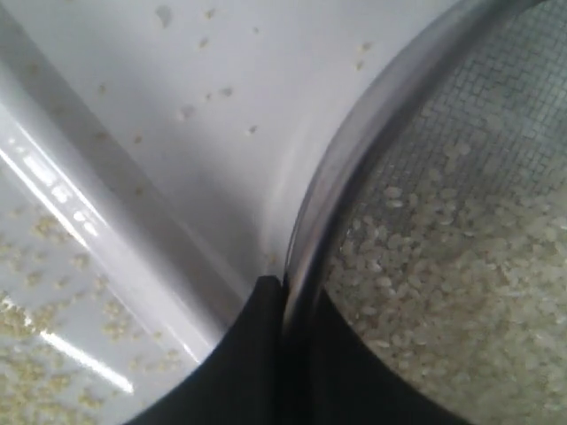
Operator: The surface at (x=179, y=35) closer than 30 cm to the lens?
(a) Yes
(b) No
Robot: a
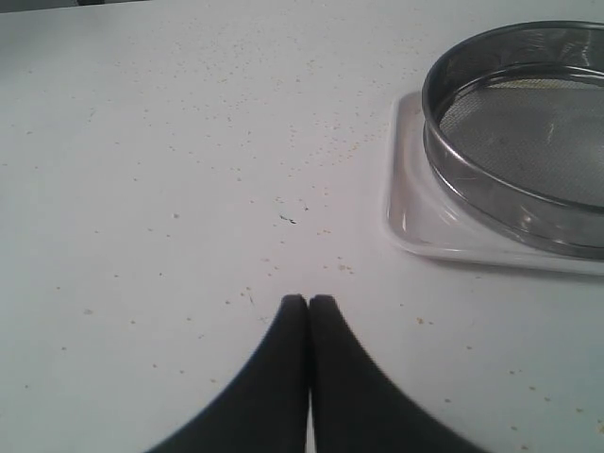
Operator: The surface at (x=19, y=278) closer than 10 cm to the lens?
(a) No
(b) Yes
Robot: a
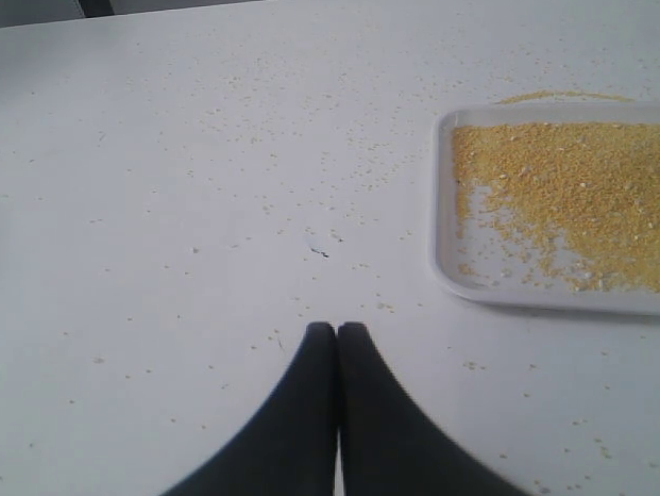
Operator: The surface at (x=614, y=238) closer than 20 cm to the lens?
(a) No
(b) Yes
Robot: a
